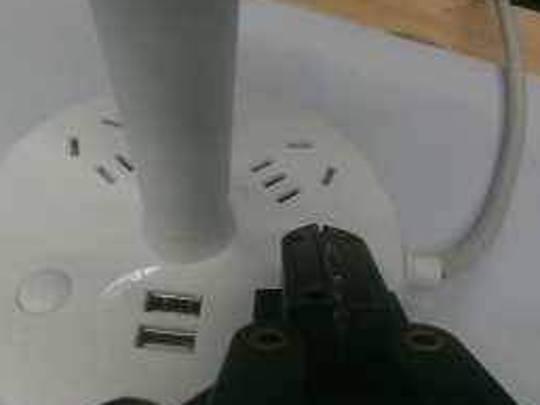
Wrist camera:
What would you say the width of the round button @ (43, 290) is in centimeters? -> 1.2
Range to the tapering white stem @ (171, 108) in centimeters? -> 7.7
Work out how far the round button @ (43, 290) is from the camera's viewpoint. In centimeters, please. -> 10.8
